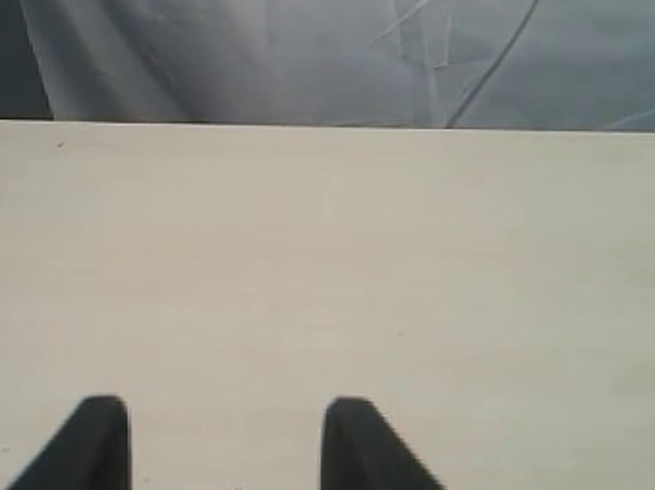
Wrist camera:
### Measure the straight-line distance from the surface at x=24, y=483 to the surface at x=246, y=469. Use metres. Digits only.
0.295

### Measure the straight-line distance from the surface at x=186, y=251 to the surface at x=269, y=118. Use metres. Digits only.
0.303

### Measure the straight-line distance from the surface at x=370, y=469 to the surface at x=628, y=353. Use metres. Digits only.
0.383

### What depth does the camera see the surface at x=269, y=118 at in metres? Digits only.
0.803

